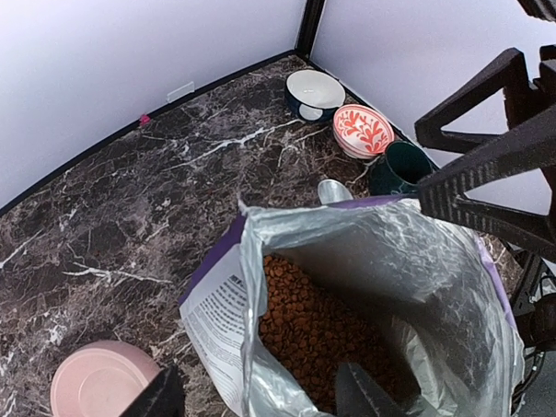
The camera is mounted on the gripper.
Tell me if the bag at (420, 270) is further right than the fingers. Answer in JSON. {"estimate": true}
Is the bag at (420, 270) beyond where the jaws end up after a 200 mm advance along their pointing direction? Answer in JSON. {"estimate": false}
